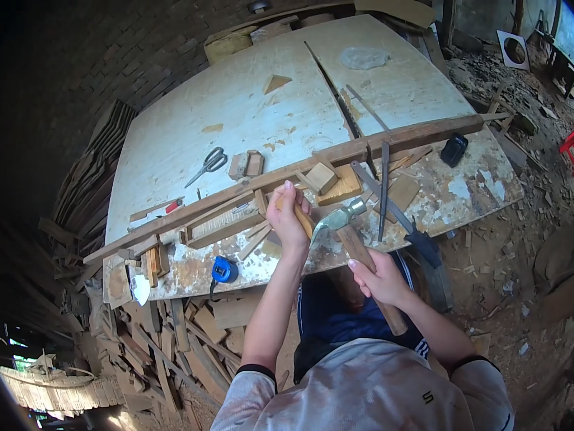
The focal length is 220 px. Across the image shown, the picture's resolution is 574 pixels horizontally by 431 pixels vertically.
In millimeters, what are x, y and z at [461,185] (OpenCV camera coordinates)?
(431, -76, 418)

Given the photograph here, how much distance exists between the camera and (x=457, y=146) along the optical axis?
442 millimetres

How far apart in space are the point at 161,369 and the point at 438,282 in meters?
1.922

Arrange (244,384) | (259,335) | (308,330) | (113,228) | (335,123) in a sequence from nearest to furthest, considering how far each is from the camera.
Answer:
1. (244,384)
2. (259,335)
3. (335,123)
4. (308,330)
5. (113,228)

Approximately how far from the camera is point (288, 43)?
882 mm

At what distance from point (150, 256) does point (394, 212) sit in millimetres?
707

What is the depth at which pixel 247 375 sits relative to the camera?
31.8 centimetres

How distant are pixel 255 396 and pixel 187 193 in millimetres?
632

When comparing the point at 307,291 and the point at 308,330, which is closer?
the point at 308,330

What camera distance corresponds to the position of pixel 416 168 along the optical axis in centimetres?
47.3

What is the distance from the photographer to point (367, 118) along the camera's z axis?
1.857ft

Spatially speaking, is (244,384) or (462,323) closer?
(244,384)

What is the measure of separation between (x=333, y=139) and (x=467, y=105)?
1.585 feet

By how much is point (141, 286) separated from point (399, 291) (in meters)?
0.810

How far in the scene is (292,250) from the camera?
1.227 ft

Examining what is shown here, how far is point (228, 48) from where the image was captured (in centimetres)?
123.9

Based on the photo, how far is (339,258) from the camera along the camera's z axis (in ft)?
1.561

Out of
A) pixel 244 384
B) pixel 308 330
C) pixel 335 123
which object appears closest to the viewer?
pixel 244 384

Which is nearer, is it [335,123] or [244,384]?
[244,384]

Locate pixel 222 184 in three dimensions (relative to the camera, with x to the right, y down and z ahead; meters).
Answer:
(-0.202, -0.097, 0.661)

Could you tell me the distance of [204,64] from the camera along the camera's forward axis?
1527mm

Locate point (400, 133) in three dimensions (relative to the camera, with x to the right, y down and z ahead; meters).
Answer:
(0.277, -0.205, 0.469)

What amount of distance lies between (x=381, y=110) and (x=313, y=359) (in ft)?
2.441
